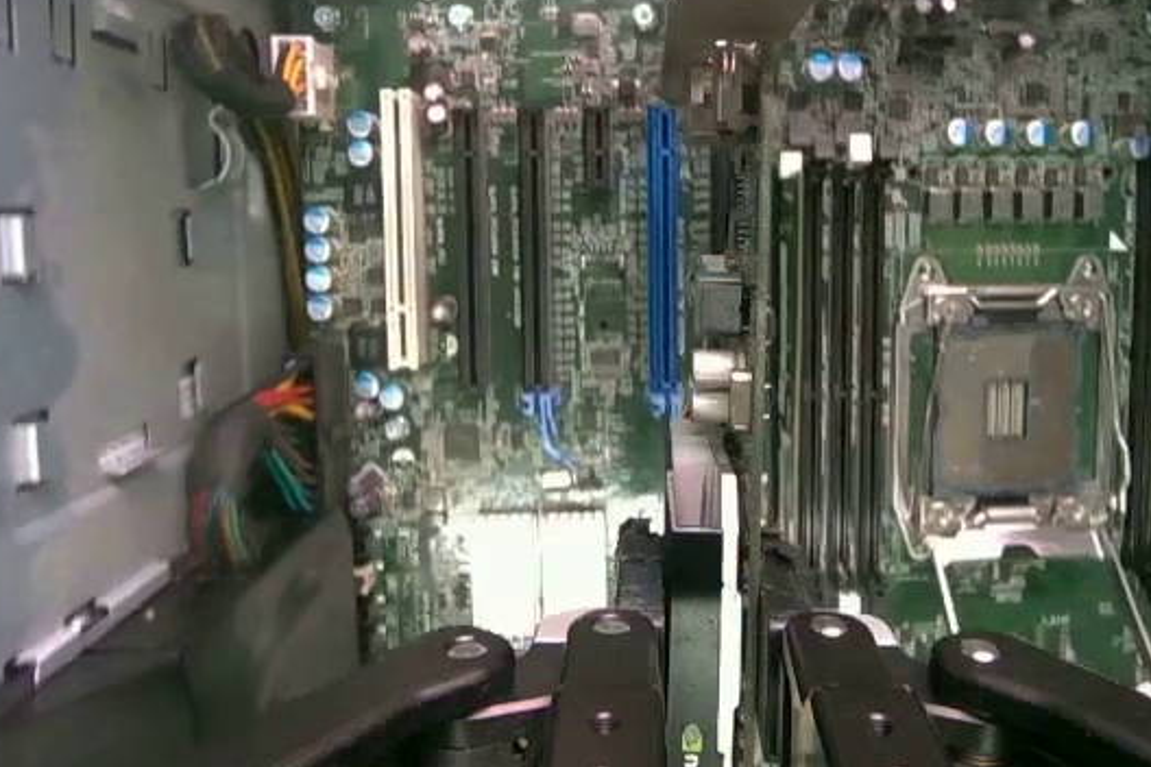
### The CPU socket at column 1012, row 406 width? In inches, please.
Somewhere near 3.0 inches.

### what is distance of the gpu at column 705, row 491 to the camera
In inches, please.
Estimated at 5.4 inches.

